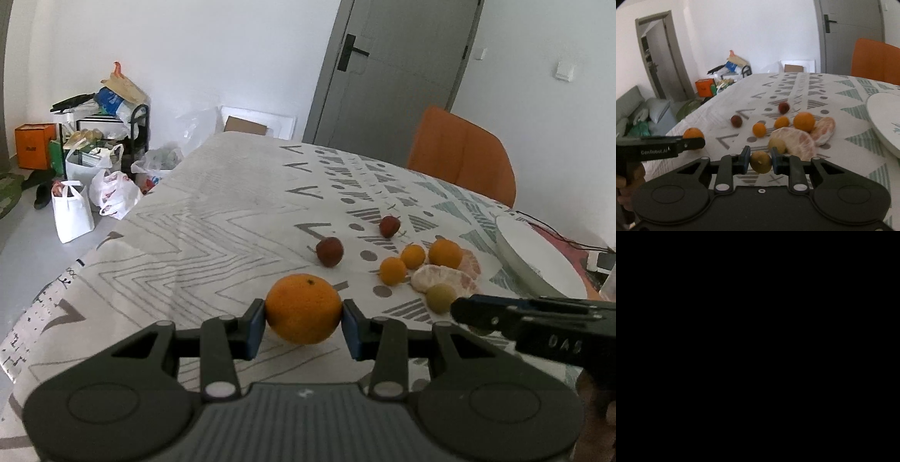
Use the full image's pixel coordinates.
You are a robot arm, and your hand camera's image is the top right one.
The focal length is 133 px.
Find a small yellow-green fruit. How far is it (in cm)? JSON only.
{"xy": [761, 162], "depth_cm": 11.3}
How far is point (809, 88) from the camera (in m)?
0.353
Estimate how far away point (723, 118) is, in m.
0.305
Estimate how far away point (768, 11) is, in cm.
129.1
